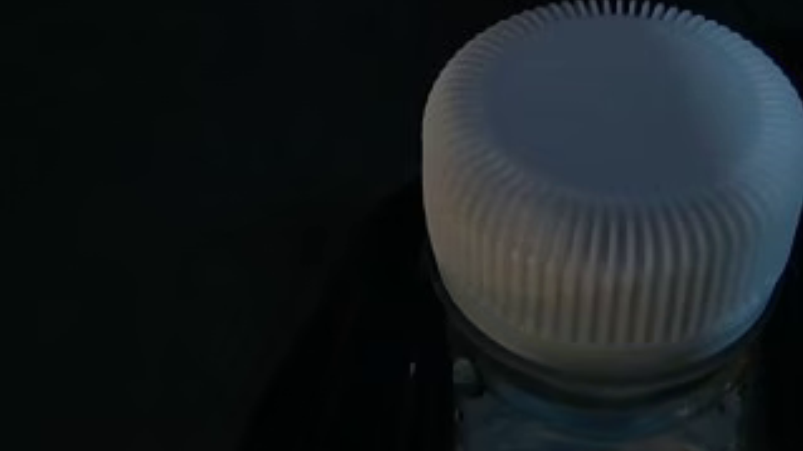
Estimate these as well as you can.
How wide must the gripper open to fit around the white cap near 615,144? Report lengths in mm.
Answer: 27 mm
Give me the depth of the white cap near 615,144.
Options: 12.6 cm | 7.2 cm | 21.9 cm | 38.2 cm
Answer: 7.2 cm
